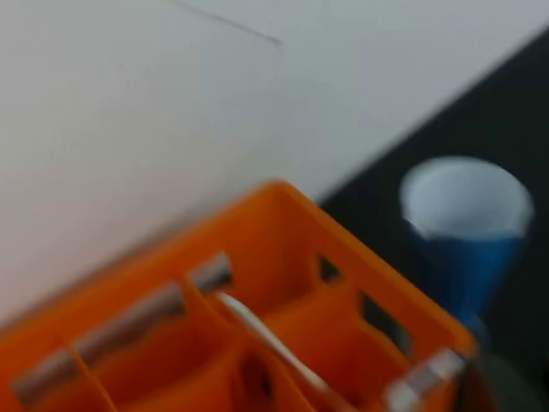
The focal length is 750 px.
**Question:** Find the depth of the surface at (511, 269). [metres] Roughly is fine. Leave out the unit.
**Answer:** 0.55

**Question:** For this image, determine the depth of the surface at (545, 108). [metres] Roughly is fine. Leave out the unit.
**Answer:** 0.67

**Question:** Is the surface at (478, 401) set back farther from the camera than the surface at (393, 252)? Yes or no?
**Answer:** no

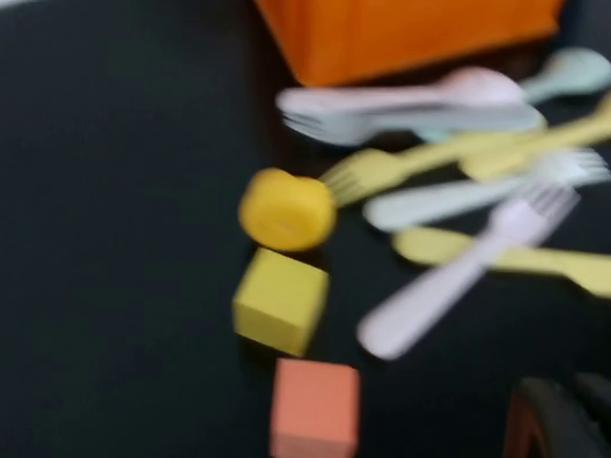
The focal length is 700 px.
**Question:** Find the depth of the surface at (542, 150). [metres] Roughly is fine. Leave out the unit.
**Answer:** 0.46

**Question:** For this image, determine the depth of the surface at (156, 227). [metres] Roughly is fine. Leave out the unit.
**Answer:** 0.41

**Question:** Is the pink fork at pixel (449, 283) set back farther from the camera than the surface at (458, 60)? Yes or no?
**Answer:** no

